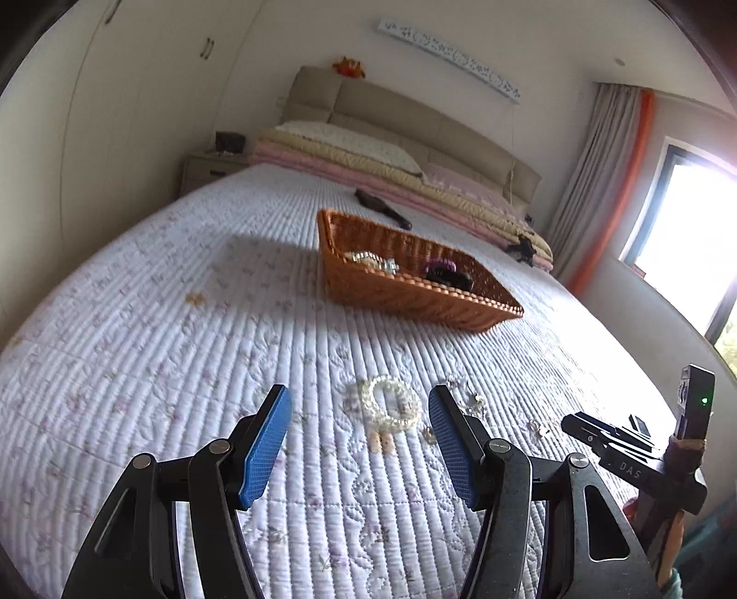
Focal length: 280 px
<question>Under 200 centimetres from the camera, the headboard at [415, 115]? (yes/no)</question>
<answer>Yes.</answer>
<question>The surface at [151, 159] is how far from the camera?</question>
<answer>95.2 centimetres.</answer>
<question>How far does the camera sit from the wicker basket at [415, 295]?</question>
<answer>30.3 centimetres.</answer>
